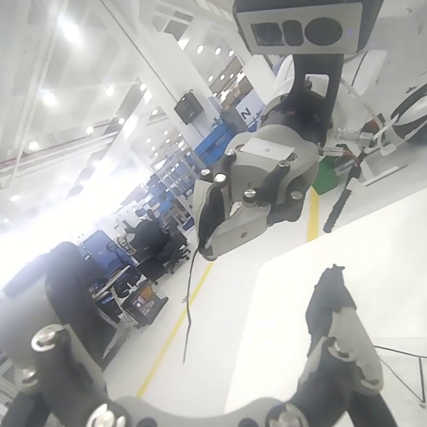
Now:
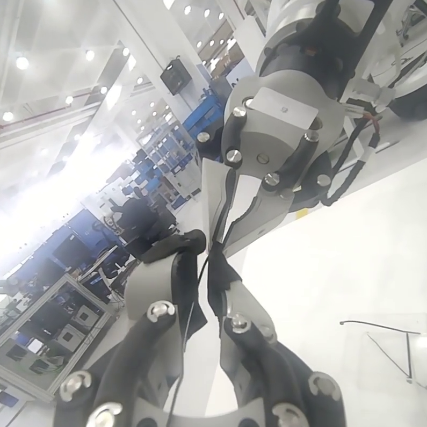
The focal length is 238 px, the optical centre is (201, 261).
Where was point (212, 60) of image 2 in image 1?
[223, 92]
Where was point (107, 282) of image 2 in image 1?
[119, 301]
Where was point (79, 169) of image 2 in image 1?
[95, 192]
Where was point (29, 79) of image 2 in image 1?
[54, 112]
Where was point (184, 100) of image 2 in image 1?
[196, 128]
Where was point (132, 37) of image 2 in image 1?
[149, 74]
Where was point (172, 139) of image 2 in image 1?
[184, 164]
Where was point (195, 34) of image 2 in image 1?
[207, 70]
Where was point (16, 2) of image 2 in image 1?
[48, 48]
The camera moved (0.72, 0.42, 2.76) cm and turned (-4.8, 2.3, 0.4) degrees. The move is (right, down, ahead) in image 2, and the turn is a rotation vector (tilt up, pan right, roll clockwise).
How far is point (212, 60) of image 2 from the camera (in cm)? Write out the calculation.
Same point in image 1: (223, 92)
Lens distortion: small
With the camera's turn undone = (223, 92) rotated by (4.8, -2.3, -0.4) degrees = (213, 60)
Shift in x = 213 - 212 = 1 px, too small to triangulate
Depth by eye ~ 926.4 cm
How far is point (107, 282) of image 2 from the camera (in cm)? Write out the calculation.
Same point in image 1: (119, 301)
Lens distortion: small
With the camera's turn undone = (119, 301) rotated by (4.8, -2.3, -0.4) degrees = (109, 282)
Shift in x = 109 - 107 = 2 px, too small to triangulate
Depth by eye ~ 332.4 cm
